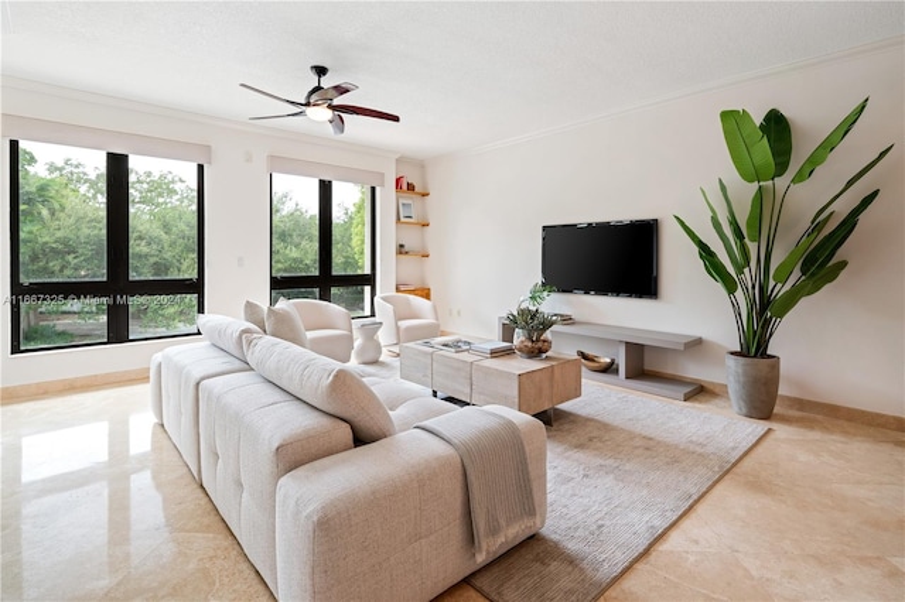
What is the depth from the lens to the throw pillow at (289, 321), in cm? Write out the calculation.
Edges: (267, 307), (308, 346)
Physical size parallel to the image plane ≈ 36.3 cm
Size in pixels = √((308 - 267)² + (346 - 307)²) = 57 px
Focal length ≈ 470 px
Depth = focal length × physical size / size in pixels = 470 × 36.3 / 57 = 299.3 cm
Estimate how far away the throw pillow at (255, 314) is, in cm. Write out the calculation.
Edges: (245, 300), (267, 332)
Physical size parallel to the image plane ≈ 25.1 cm
Size in pixels = √((267 - 245)² + (332 - 300)²) = 39 px
Depth = focal length × physical size / size in pixels = 470 × 25.1 / 39 = 302.5 cm
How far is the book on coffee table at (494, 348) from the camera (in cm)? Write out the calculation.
Edges: (469, 349), (514, 349)
Physical size parallel to the image plane ≈ 33.7 cm
Size in pixels = 514 - 469 = 45 px
Depth = focal length × physical size / size in pixels = 470 × 33.7 / 45 = 352.0 cm
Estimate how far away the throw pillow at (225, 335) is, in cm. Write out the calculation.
Edges: (196, 317), (263, 332)
Physical size parallel to the image plane ≈ 38.4 cm
Size in pixels = √((263 - 196)² + (332 - 317)²) = 69 px
Depth = focal length × physical size / size in pixels = 470 × 38.4 / 69 = 261.6 cm
